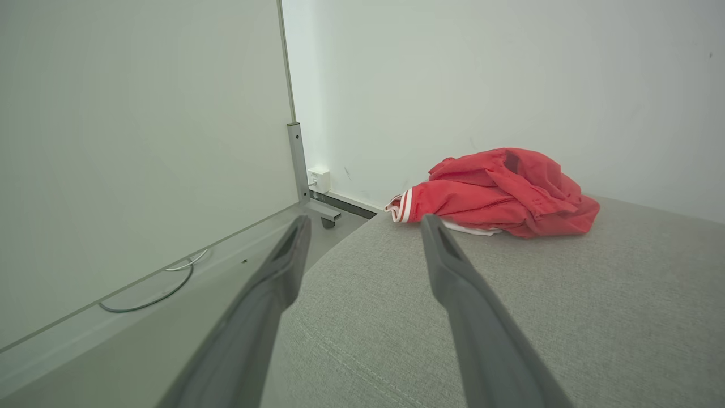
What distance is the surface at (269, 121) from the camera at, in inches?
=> 35
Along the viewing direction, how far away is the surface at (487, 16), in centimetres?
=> 63
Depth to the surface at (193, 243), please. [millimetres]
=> 774
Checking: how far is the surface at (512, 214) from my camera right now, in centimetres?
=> 32
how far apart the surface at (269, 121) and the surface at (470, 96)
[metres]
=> 0.60
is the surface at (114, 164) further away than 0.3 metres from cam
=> yes
